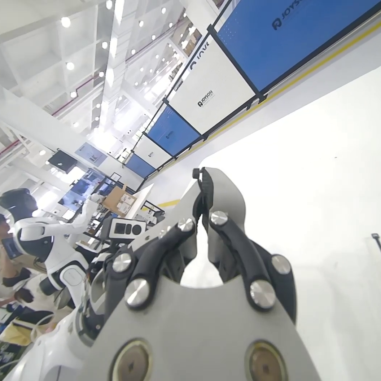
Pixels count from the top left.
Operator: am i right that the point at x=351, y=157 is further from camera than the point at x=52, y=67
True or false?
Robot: false
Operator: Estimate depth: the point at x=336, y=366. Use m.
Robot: 0.14
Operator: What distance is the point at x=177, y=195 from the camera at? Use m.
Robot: 2.40
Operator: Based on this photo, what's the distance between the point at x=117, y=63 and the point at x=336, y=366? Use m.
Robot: 7.92
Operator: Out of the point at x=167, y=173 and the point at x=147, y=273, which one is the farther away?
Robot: point at x=167, y=173
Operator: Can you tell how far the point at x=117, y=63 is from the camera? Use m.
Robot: 5.87
